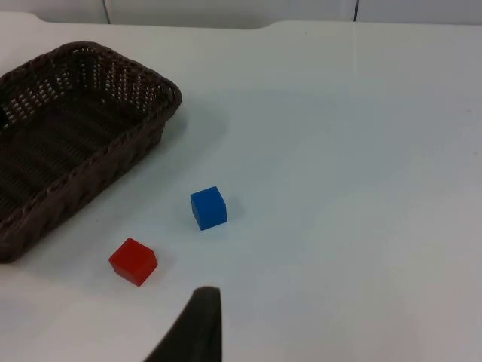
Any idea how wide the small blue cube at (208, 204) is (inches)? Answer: about 1.3 inches
